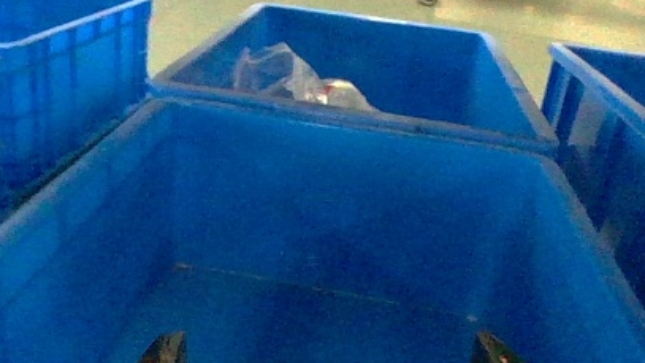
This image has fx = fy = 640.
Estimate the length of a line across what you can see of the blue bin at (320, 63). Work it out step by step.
Actual size ~ 35.0 cm
Edge pixels: (202, 45), (530, 96)
Size in the image = sqrt((530 - 202)**2 + (96 - 45)**2) = 332 px
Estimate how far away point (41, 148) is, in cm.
72.3
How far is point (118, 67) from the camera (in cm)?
89.5
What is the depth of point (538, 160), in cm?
48.6
